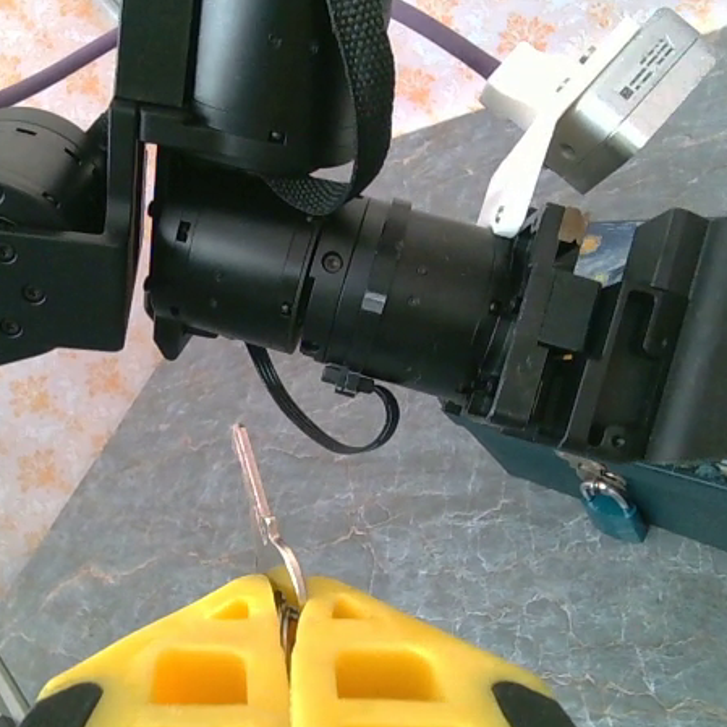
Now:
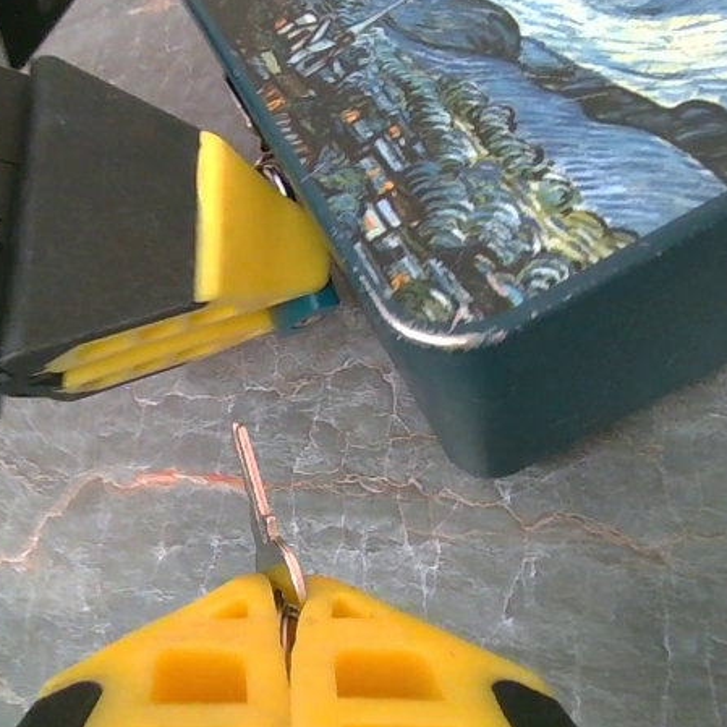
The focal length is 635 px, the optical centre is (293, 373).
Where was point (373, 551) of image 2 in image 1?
hidden
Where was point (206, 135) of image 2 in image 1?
moved
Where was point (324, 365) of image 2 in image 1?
[520, 598]
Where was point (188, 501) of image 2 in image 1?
hidden
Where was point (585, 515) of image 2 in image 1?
[705, 701]
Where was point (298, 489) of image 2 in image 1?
hidden
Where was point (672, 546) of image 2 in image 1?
out of view
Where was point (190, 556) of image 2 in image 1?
out of view
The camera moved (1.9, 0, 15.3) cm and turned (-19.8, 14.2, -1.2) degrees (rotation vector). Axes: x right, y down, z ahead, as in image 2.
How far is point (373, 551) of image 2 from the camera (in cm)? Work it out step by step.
In image 1: hidden, so can't triangulate
Depth by eye ≈ 17.7 cm
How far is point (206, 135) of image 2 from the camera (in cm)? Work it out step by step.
In image 1: it moved, so can't triangulate
Depth by eye ≈ 12.6 cm
